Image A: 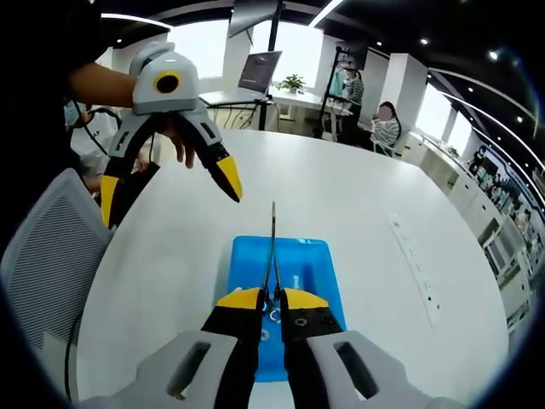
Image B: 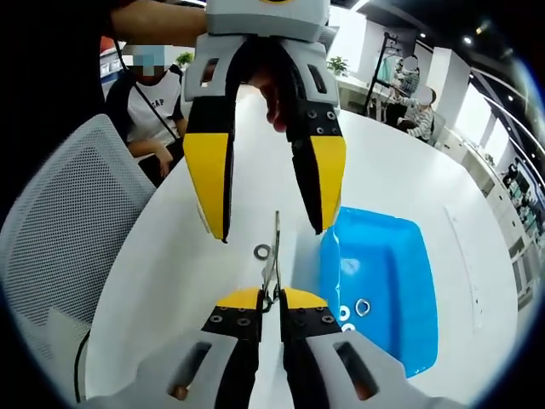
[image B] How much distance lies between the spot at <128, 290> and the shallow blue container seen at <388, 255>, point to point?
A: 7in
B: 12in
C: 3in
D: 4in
B
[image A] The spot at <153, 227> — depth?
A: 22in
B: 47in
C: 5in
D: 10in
D
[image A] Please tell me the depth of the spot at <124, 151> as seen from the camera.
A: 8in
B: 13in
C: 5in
C
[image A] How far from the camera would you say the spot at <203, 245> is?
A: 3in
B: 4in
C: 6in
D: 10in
D
